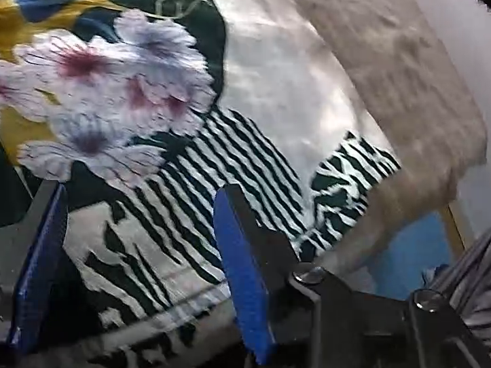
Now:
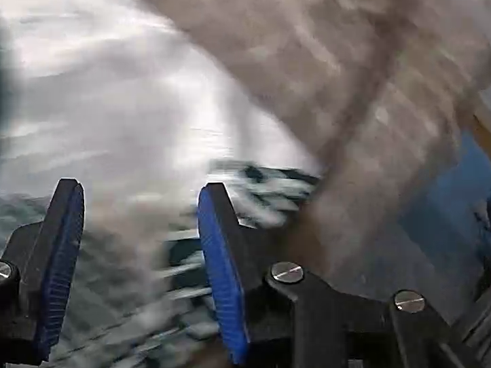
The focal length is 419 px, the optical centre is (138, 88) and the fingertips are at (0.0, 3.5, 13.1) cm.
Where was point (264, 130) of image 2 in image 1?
[369, 123]
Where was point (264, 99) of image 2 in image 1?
[367, 105]
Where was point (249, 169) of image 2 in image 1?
[363, 143]
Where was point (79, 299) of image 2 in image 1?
[271, 193]
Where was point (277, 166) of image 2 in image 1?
[377, 147]
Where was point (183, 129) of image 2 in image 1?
[326, 107]
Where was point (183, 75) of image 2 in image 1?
[326, 70]
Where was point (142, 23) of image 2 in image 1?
[300, 23]
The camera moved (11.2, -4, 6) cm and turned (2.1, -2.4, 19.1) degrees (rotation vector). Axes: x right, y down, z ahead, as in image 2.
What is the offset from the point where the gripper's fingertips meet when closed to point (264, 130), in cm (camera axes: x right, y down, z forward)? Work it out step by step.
Match in image 1: (369, 123)
Lens distortion: too large to triangulate
Depth ≈ 18.6 cm
Right of the camera ≈ 5.8 cm
Down from the camera ≈ 1.9 cm
From the fingertips = (right, down, depth) - fingertips = (5.8, 1.9, 18.6) - (0.0, 3.5, 13.1) = (5.8, -1.6, 5.5) cm
Between the fingers? no
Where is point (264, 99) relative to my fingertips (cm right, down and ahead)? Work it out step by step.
Match in image 1: (367, 105)
Lens distortion: too large to triangulate
Depth ≈ 23.0 cm
Right of the camera ≈ 7.1 cm
Down from the camera ≈ 0.6 cm
From the fingertips = (right, down, depth) - fingertips = (7.1, 0.6, 23.0) - (0.0, 3.5, 13.1) = (7.1, -2.9, 9.9) cm
Between the fingers? no
